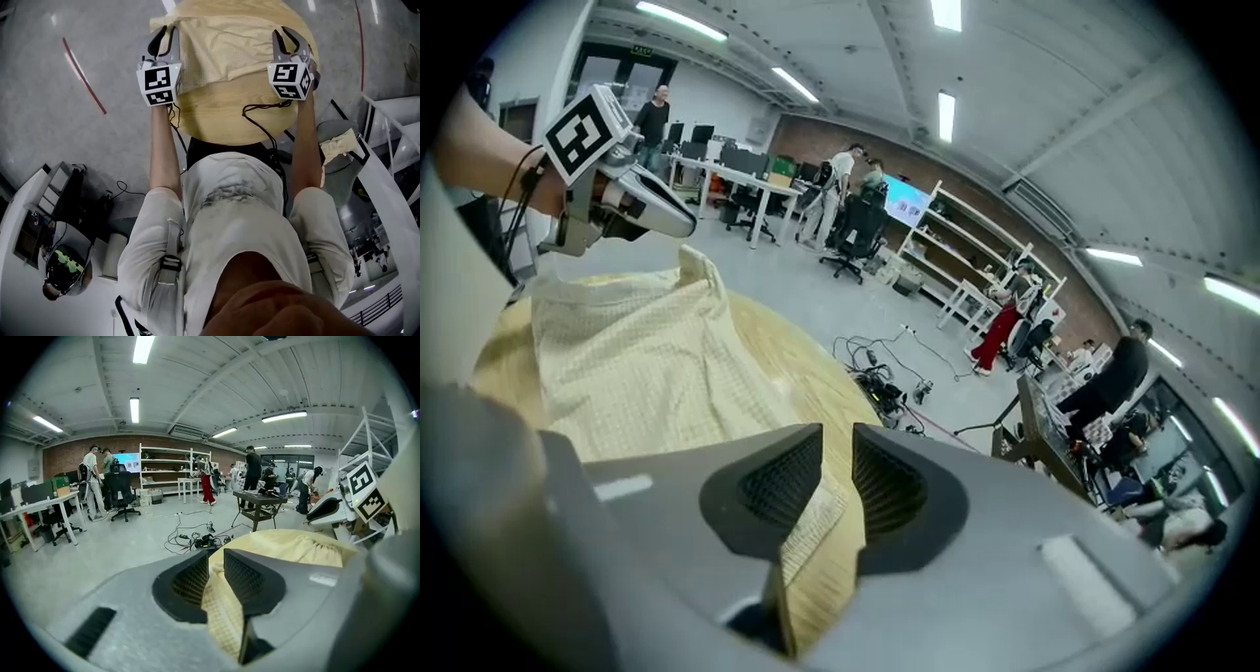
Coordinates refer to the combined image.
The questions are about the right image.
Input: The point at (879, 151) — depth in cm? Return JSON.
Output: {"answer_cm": 334}
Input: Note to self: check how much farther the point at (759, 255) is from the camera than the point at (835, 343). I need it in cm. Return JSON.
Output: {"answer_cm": 61}
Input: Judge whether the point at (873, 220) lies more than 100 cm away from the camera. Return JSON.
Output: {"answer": true}
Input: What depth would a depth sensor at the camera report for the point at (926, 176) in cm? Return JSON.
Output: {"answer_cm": 325}
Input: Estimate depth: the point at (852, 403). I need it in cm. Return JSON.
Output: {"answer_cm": 23}
